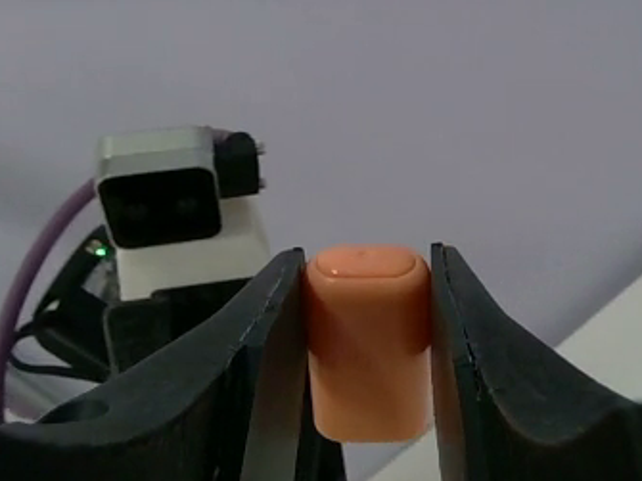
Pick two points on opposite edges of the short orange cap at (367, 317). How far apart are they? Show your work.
Physical size ≈ 3.7 cm
Edges: (367, 246), (367, 441)
Size in the image = 441 - 246 = 195 px
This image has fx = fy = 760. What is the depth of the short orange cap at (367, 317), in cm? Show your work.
Depth = focal length × physical size / size in the image = 760 × 3.7 / 195 = 14.4 cm
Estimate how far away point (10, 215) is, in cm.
71.7
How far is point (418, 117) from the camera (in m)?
0.682
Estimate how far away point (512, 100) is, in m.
0.675
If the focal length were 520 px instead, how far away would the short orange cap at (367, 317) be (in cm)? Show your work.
Depth = focal length × physical size / size in the image = 520 × 3.7 / 195 = 9.9 cm
